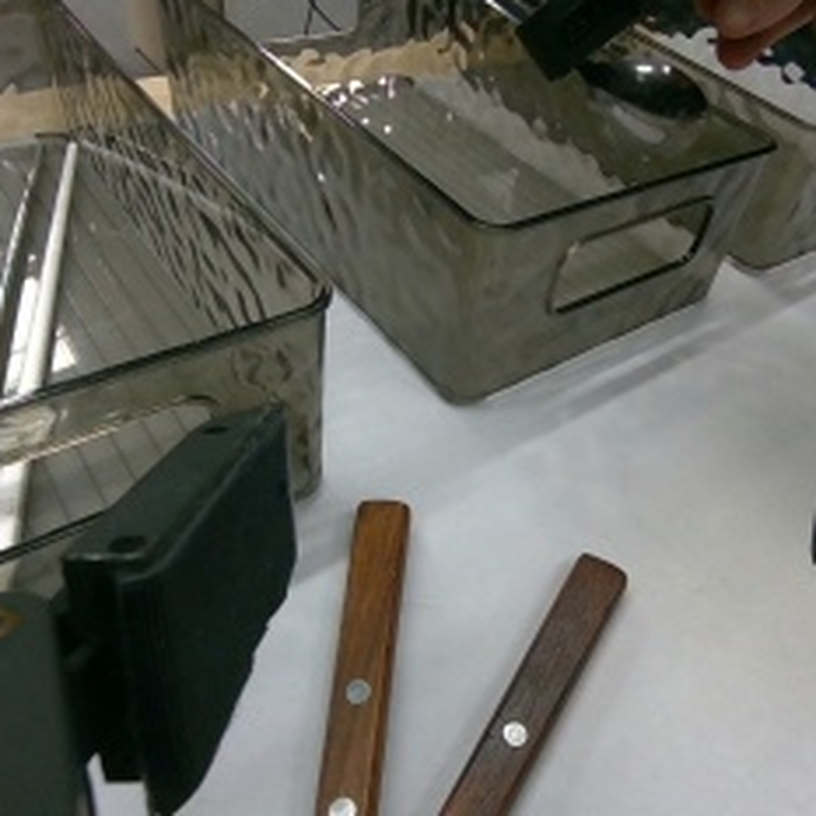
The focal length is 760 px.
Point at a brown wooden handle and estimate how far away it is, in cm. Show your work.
Position in the image: (530, 705)
Edge pixels: (511, 681), (563, 709)
Apparent span = √((563 − 511)² + (709 − 681)²) = 59 px
True span ≈ 1.5 cm
Distance from the camera = focal length × true span / apparent span = 760 × 1.5 / 59 = 19.3 cm
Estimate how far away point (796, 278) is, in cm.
37.6
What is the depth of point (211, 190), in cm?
23.2
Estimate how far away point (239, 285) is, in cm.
24.0
